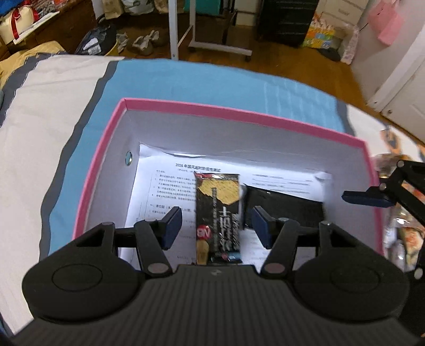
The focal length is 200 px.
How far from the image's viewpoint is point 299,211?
24.6 centimetres

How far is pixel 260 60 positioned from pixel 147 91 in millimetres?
1008

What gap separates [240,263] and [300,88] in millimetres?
354

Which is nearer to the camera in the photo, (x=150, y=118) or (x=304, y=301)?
(x=304, y=301)

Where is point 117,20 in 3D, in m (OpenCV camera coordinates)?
(-0.769, -1.130, 1.109)

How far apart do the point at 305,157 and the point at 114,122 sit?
0.740 feet

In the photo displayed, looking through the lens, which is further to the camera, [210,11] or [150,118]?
[210,11]

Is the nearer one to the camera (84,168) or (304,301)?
(304,301)

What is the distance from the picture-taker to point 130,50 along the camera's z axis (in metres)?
1.046

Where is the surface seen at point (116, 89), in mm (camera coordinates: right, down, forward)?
(-194, -145, 334)

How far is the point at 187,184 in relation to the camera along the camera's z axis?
0.256m

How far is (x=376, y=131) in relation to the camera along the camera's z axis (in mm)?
348

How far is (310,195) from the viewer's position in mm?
271

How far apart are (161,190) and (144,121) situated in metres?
0.094

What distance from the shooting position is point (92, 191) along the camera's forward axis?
0.474 ft

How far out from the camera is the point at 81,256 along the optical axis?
57 millimetres

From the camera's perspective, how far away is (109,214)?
182 mm
